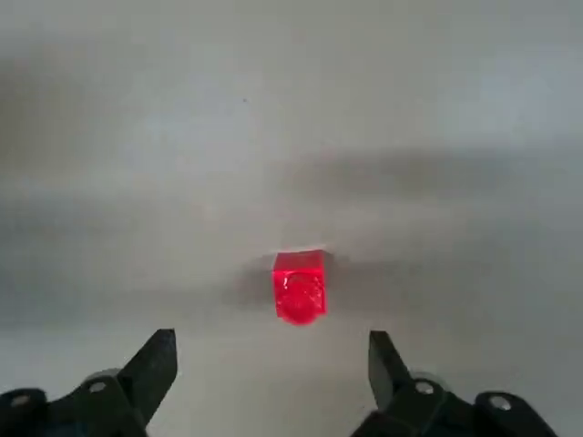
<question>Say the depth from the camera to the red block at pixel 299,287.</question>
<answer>Approx. 212mm</answer>
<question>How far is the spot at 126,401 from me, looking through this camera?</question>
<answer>Approx. 90mm</answer>
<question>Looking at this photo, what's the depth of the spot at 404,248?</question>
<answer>Approx. 243mm</answer>
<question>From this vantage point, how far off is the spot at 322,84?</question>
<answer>Approx. 225mm</answer>
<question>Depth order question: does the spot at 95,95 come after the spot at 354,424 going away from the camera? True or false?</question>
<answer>False</answer>
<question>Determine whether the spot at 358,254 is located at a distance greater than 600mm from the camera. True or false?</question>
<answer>False</answer>
